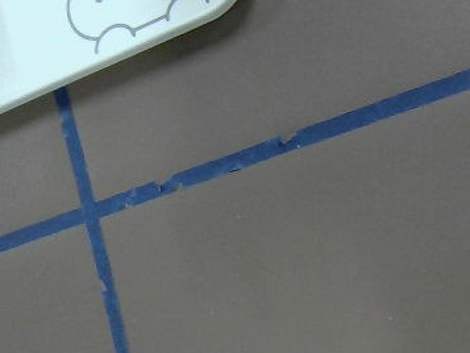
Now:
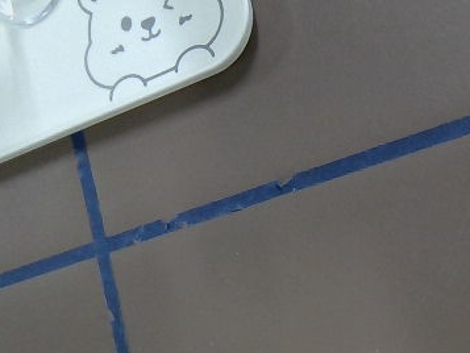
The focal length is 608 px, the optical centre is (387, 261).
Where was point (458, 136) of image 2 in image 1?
out of view
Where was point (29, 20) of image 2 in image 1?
out of view
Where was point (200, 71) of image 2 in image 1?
[194, 19]
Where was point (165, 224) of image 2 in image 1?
[158, 186]
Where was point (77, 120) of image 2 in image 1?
[60, 74]
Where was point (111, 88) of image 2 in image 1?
[96, 40]
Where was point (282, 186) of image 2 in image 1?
[285, 143]
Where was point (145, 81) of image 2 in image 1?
[133, 30]
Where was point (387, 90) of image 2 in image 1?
[399, 35]
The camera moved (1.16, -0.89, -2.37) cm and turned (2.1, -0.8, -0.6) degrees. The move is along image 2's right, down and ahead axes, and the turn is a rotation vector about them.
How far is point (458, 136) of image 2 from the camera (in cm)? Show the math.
Match in image 1: out of view, so can't triangulate
Depth ≈ 33.1 cm
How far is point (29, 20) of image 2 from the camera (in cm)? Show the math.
Match in image 1: out of view, so can't triangulate
Depth ≈ 41.2 cm
